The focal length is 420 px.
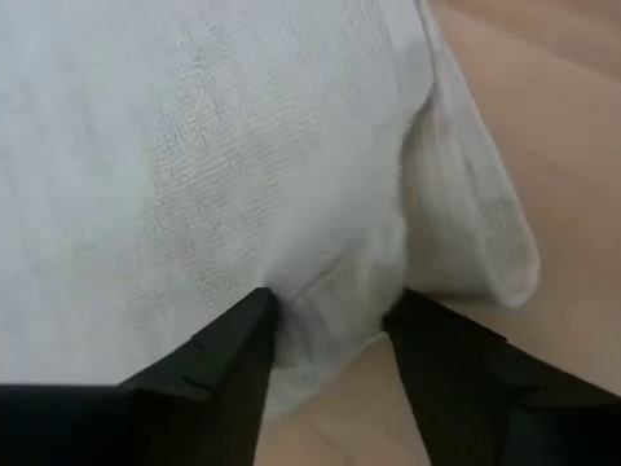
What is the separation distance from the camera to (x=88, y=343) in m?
0.134

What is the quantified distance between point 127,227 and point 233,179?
0.039 metres

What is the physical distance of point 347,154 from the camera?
112 millimetres

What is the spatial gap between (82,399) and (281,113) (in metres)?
0.096

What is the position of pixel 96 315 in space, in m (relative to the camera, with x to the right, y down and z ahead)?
(-0.071, 0.027, 0.133)

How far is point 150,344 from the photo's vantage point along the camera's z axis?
0.420 ft

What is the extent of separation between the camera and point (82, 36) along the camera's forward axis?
0.132 meters

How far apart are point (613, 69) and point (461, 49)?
3.1 cm

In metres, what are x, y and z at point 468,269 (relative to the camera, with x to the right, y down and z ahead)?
(0.037, 0.009, 0.102)

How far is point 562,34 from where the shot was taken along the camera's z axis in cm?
9.4

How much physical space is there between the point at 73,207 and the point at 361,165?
0.097 metres

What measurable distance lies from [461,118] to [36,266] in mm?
143

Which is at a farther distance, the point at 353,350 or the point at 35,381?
the point at 35,381

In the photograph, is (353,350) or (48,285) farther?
(48,285)

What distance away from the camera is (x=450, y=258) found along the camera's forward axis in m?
0.104

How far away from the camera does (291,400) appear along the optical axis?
117 millimetres

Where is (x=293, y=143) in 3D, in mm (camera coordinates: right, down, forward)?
(-5, -25, 117)

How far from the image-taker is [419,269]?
0.107m

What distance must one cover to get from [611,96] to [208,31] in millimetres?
101

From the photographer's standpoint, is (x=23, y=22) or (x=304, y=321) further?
(x=23, y=22)

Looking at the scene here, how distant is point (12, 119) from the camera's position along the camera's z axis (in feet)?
0.463
